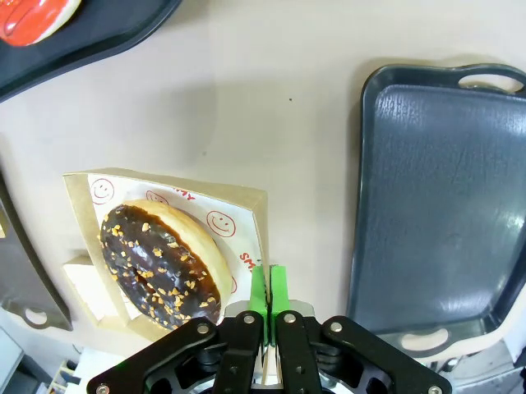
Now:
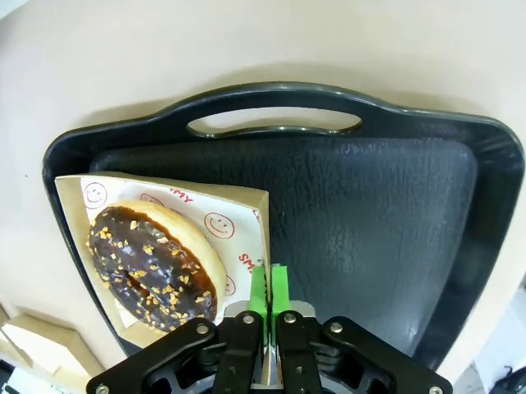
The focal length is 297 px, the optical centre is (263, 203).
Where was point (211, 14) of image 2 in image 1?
[459, 21]
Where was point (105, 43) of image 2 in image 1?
[399, 16]
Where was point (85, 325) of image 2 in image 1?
[284, 256]
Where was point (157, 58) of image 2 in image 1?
[432, 36]
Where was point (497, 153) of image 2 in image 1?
out of view
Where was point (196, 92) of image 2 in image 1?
[450, 60]
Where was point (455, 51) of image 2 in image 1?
out of view
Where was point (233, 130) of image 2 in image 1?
[469, 84]
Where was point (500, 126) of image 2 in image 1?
out of view
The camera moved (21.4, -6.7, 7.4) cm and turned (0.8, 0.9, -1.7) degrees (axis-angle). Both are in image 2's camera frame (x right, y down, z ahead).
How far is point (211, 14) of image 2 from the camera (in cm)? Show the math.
In image 1: (459, 21)
Lens distortion: too large to triangulate
Depth by eye ≈ 13.0 cm
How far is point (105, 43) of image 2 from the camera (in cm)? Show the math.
In image 1: (399, 16)
Lens distortion: too large to triangulate
Depth by eye ≈ 13.8 cm
